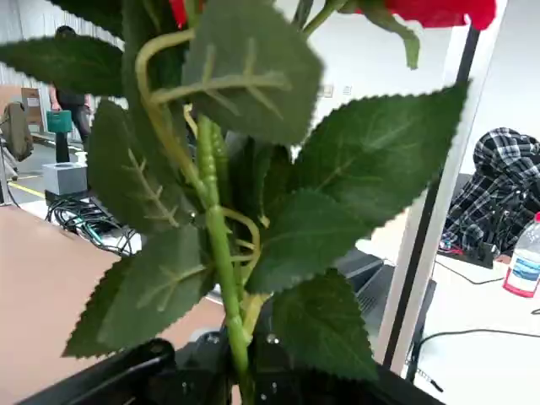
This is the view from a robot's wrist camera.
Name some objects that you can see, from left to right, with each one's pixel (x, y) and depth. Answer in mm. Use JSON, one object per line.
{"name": "gray box", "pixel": [61, 179], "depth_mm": 1005}
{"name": "black cable bundle", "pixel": [87, 220], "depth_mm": 875}

